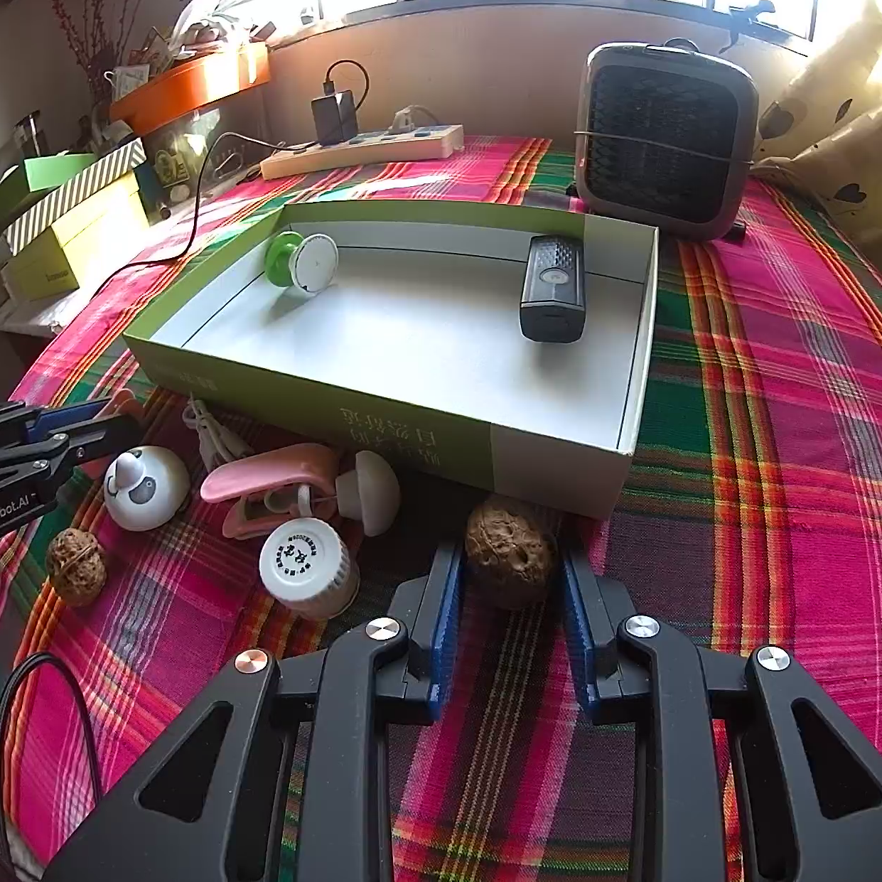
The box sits thirteen centimetres from the camera.
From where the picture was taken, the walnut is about ten centimetres away.
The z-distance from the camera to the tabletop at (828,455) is fifteen centimetres.
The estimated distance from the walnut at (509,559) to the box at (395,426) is five centimetres.
